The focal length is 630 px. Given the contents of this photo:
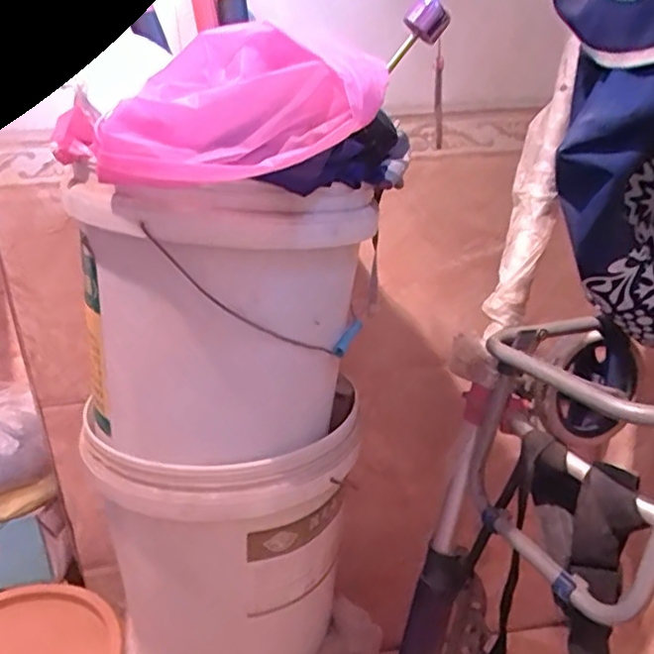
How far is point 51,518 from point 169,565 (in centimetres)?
44.8

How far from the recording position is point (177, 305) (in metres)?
0.536

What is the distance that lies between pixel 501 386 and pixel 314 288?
0.235m

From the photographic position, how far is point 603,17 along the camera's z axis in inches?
19.57

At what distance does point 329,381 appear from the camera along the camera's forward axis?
642 mm

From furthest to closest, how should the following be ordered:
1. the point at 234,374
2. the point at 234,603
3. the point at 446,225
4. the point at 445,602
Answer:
the point at 446,225 → the point at 445,602 → the point at 234,603 → the point at 234,374

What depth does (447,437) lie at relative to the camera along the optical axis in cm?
94.9

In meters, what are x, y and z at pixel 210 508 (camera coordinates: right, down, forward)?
(-0.112, 0.175, 0.604)

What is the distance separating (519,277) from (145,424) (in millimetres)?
409

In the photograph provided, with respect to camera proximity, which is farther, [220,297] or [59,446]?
[59,446]

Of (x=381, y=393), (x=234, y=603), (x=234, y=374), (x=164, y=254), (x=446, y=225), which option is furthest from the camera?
(x=381, y=393)

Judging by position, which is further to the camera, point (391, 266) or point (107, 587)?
point (107, 587)

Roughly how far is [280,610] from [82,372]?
43.3 cm

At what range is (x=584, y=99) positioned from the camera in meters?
0.593

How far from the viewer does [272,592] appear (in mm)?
692

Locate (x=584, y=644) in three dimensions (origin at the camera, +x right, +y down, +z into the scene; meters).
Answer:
(0.226, 0.280, 0.555)

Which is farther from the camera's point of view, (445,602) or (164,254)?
(445,602)

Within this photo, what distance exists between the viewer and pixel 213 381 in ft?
1.872

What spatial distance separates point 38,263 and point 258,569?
499 mm

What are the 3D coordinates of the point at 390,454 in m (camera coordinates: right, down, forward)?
(0.102, 0.203, 1.005)

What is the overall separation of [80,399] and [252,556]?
15.96 inches

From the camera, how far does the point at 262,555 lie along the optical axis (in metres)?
0.651

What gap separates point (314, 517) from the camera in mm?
678
